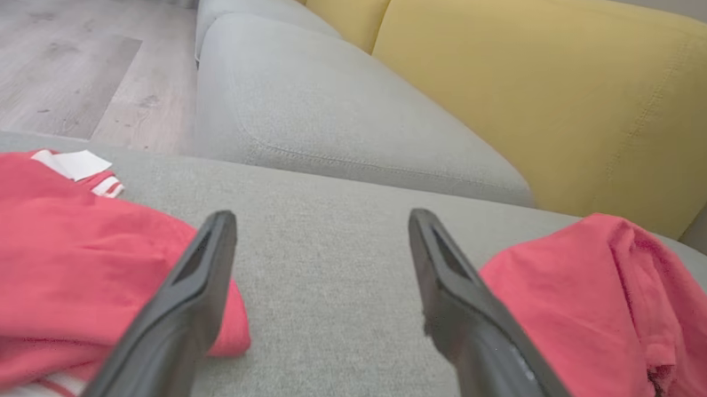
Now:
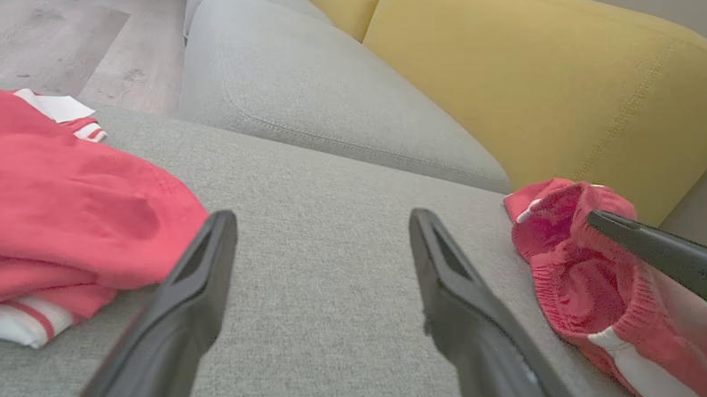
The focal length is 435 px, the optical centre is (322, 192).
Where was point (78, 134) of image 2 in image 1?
[96, 190]
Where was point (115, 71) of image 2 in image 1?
[130, 99]
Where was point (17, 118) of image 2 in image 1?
[36, 182]
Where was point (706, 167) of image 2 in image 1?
out of view
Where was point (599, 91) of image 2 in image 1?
[617, 94]
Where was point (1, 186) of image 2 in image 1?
[24, 263]
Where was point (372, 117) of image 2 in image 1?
[386, 135]
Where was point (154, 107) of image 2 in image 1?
[170, 132]
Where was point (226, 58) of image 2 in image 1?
[238, 85]
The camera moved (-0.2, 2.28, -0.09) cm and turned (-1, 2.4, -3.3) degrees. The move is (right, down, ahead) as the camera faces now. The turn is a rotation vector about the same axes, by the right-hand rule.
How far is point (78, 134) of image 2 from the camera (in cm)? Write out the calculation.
Match in image 1: (96, 190)
Lens distortion: small
Corrected for the turn = (96, 190) rotated by (1, -2.4, 3.3) degrees = (73, 168)
Disparity in y = 168 − 134 = 34 px
Pixels from centre = 168 − 192 = -24 px
Depth = (focal length × move down − pixels from centre × move ahead) ÷ disparity = (435 × 2.28 − (-24) × (-0.09)) ÷ 34 = (991.8 − 2.16) ÷ 34 = 989.64 ÷ 34 = 29.1 cm
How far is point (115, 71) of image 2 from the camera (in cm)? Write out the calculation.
Match in image 1: (130, 99)
Lens distortion: small
Corrected for the turn = (130, 99) rotated by (1, -2.4, 3.3) degrees = (113, 77)
Disparity in y = 77 − 71 = 6 px, too small to triangulate
Estimated depth ≈ 141.9 cm
